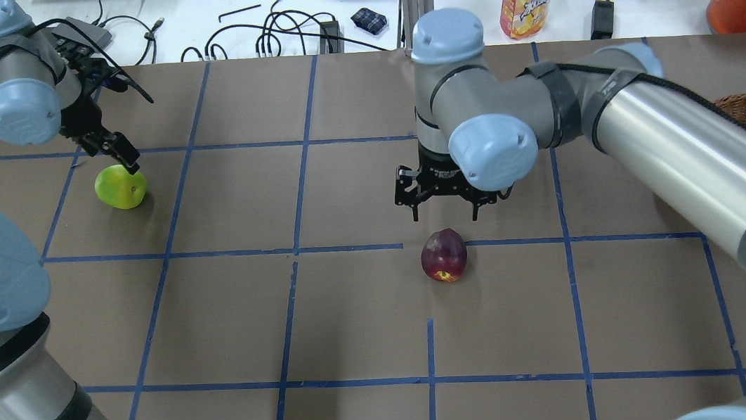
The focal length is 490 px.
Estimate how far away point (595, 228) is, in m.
0.877
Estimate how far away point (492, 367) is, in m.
0.791
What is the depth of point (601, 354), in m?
0.790
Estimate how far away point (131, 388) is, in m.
0.805
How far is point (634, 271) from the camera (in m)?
0.842
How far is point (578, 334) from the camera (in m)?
0.805
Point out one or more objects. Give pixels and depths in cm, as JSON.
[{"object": "dark blue checkered pouch", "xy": [370, 22], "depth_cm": 121.2}]
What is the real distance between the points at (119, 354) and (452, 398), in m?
0.566
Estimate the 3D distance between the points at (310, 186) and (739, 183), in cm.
75.2
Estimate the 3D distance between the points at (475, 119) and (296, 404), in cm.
54.5
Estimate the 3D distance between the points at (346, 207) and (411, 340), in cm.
28.8
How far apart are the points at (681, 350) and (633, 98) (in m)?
0.514
